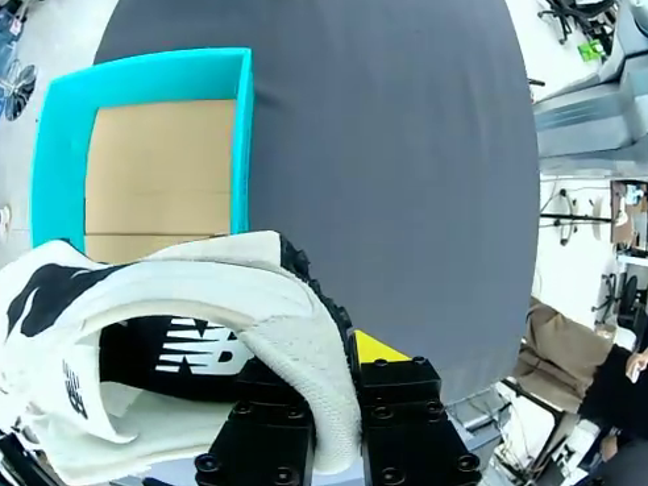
Relative to the camera, the point at 476,207 sits at a depth of 48 cm.
Seen from the camera, the point at 308,299 lies at a depth of 9 cm.
Measured from the camera, the point at 332,78 is 39 cm away.
The point at 389,310 appears at a camera distance of 46 cm.
The distance from the point at 250,406 to the point at 476,207 is 53 cm.
From the viewpoint of this photo, the point at 250,406 is 7 cm away.
From where the picture was taken, the point at 294,195 is about 41 cm away.
